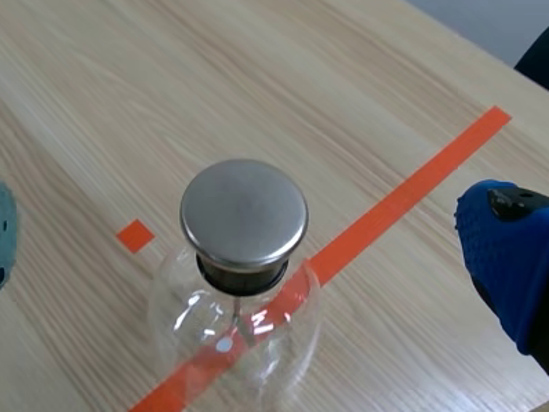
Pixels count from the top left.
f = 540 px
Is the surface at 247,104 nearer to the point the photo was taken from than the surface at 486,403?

No

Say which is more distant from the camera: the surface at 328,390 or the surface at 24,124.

The surface at 24,124

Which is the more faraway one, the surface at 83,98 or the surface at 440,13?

The surface at 440,13

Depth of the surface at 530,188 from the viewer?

About 43.0 centimetres

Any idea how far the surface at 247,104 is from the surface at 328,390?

About 24.5 centimetres

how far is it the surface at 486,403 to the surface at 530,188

About 18.7 centimetres

